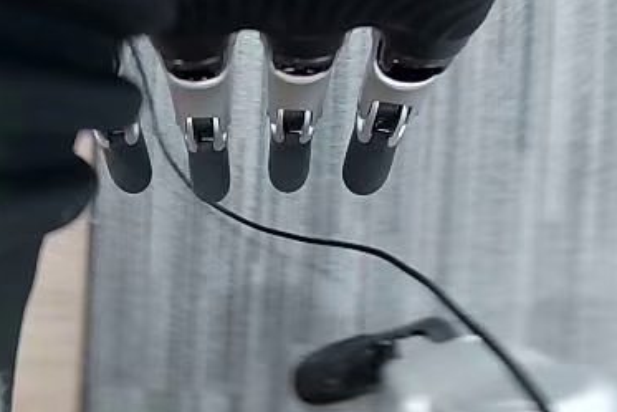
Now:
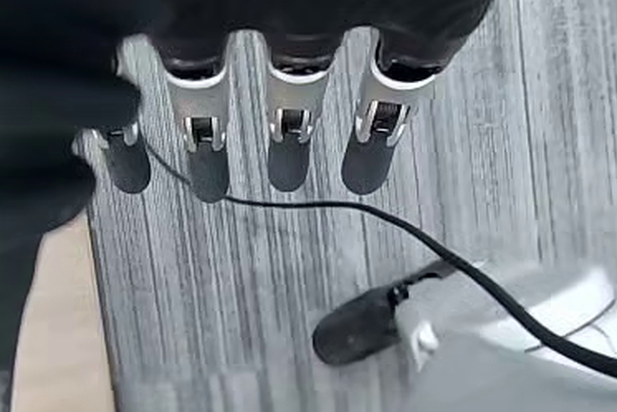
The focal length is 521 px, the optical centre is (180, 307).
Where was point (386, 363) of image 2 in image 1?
[360, 409]
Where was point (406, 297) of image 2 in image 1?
[396, 353]
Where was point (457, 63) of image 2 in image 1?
[481, 127]
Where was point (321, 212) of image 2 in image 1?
[322, 248]
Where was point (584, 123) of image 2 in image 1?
[594, 209]
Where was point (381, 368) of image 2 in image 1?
out of view
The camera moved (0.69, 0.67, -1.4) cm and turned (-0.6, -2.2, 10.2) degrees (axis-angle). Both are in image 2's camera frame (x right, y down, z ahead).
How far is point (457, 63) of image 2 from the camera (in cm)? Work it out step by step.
In image 1: (481, 127)
Lens distortion: small
Without the rotation = (481, 127) rotated by (0.6, 2.2, -10.2) degrees = (471, 63)
Parallax in x = 471 - 457 = 14 px
Pixels from centre = 471 - 180 = 291 px
Depth = (focal length · move right - pixels from centre · move ahead) / parallax = (521 · 0.69 - 291 · (-1.4)) / 14 = (359.49 - (-407.4)) / 14 = 766.89 / 14 = 54.8 cm
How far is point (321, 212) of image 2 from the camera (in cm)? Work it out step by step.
In image 1: (322, 248)
Lens distortion: small
Without the rotation = (322, 248) rotated by (0.6, 2.2, -10.2) degrees = (330, 216)
Parallax in x = 330 - 321 = 9 px, too small to triangulate
Depth ≈ 59.3 cm
